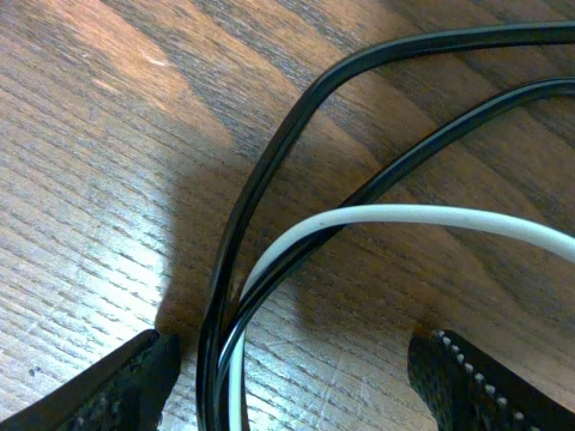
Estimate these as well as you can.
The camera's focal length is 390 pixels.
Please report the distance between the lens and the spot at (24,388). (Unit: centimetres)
about 10.2 cm

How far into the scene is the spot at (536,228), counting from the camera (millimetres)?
about 89 mm

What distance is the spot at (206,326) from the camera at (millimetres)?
about 95 mm

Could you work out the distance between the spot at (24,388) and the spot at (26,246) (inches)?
about 1.5 in

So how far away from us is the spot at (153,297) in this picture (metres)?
about 0.097 m

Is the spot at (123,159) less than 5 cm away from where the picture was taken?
no

